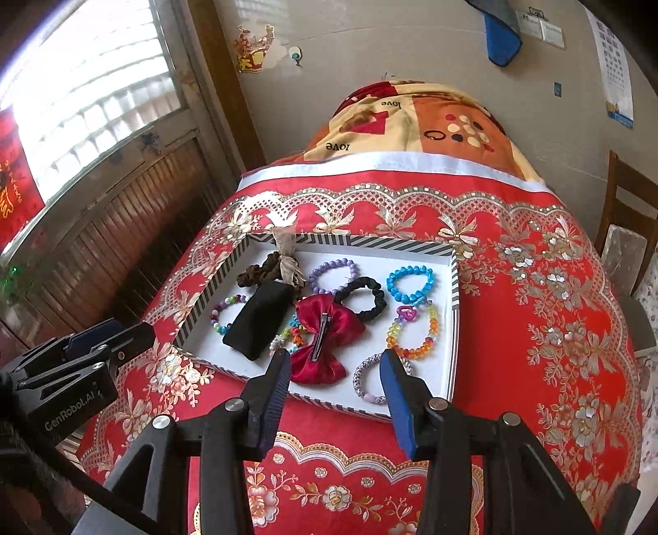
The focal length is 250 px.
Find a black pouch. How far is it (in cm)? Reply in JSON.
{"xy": [257, 324], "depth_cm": 28.8}
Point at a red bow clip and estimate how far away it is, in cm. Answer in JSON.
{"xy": [334, 326], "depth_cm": 27.7}
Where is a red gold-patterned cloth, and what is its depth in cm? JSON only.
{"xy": [545, 346], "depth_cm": 22.1}
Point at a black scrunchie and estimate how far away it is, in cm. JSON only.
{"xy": [364, 281], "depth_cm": 31.4}
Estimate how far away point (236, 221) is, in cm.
51.1
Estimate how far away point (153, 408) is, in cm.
26.5
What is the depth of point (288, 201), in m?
0.48
